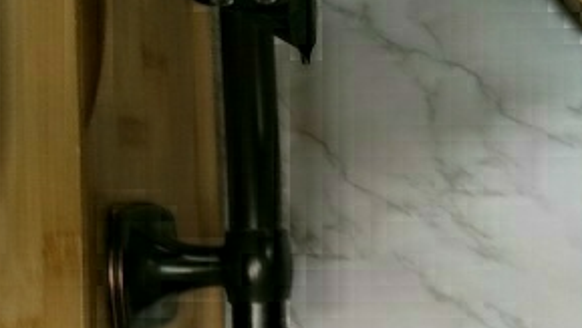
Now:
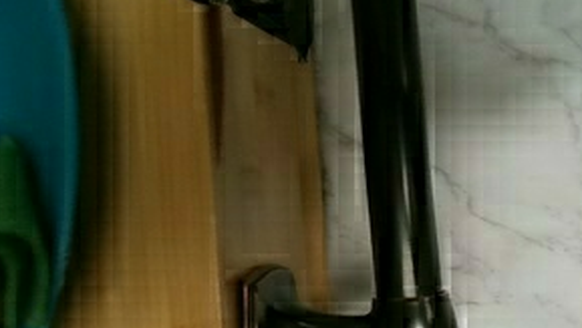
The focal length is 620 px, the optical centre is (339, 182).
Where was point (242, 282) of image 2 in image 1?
[112, 212]
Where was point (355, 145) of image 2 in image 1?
hidden
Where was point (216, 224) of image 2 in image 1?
[83, 153]
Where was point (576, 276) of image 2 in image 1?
[427, 237]
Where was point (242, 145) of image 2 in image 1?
[125, 100]
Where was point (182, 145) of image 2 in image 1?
[59, 89]
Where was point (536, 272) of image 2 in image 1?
[394, 232]
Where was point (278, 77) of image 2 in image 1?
[173, 50]
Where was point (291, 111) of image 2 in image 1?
[186, 82]
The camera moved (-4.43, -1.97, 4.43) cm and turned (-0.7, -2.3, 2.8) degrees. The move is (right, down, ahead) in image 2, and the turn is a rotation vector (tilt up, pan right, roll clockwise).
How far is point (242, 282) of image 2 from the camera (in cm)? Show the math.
Match in image 1: (112, 212)
Lens distortion: small
With the camera's turn undone = (112, 212) rotated by (0.7, 2.3, -2.8) degrees = (141, 214)
Parallax in x = 141 - 242 = -101 px
Pixels from centre = 141 - 339 = -198 px
Depth = (focal length * move right - pixels from centre * move ahead) / parallax = (620 * (-4.43) - (-198) * 4.43) / (-101) = (-2746.6 - (-877.14)) / (-101) = -1869.46 / (-101) = 18.5 cm
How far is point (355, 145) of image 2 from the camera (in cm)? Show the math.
Match in image 1: hidden, so can't triangulate
Depth by eye ≈ 29.4 cm
